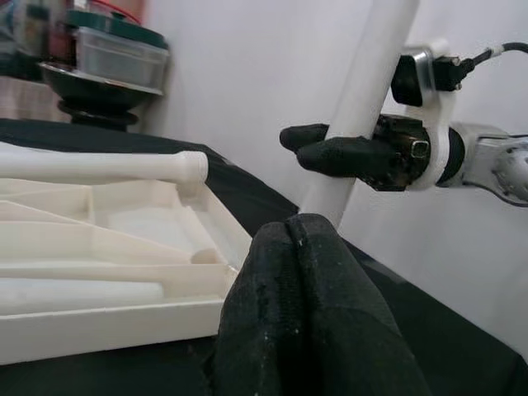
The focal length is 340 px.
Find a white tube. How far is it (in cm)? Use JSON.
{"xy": [186, 167], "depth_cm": 49.9}
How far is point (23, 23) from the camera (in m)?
1.174
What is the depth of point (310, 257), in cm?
7.1
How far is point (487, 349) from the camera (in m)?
0.398
